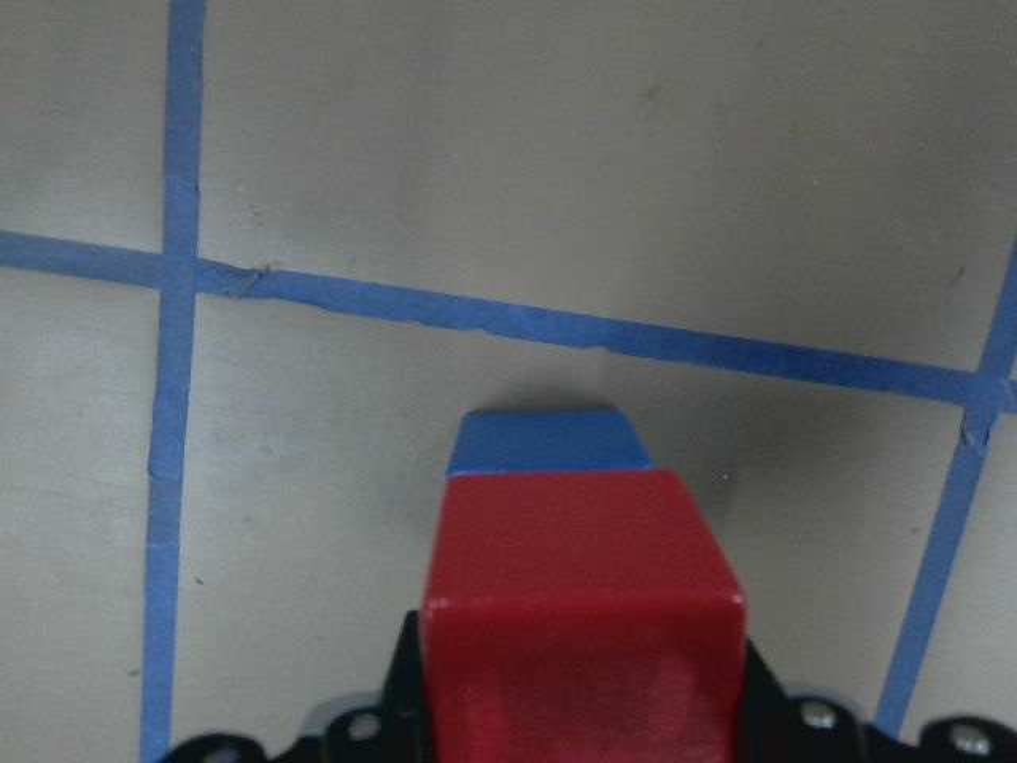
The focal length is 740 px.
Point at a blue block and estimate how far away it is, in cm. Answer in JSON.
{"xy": [549, 442], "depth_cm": 19.0}
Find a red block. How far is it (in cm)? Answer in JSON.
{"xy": [580, 588], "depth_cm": 11.4}
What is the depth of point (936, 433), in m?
0.22
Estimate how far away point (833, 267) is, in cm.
20.9
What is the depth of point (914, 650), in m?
0.24
